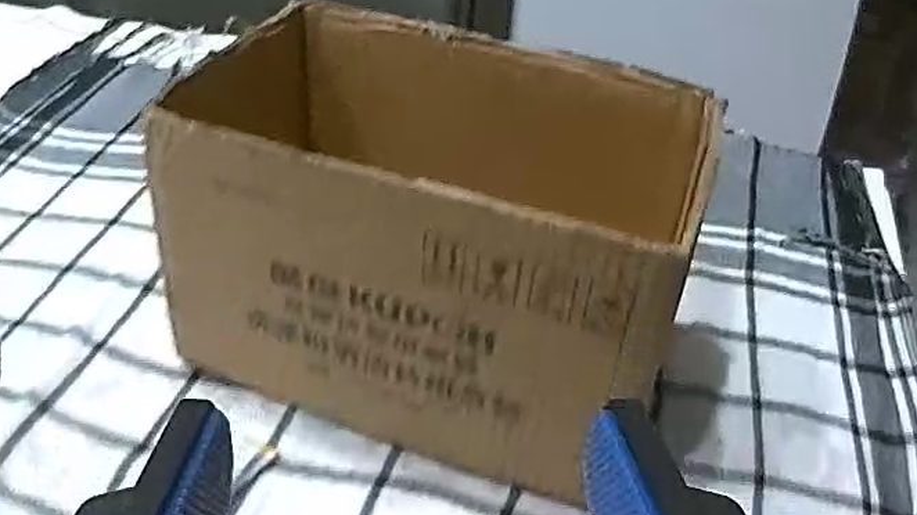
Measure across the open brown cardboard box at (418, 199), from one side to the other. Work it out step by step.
Real span ≈ 20.8 cm
Edges: (351, 430), (467, 32)
Span in pixels = √((467 − 351)² + (430 − 32)²) = 415 px
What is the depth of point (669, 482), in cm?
9.8
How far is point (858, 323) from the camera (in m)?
0.477
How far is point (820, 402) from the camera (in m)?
0.423
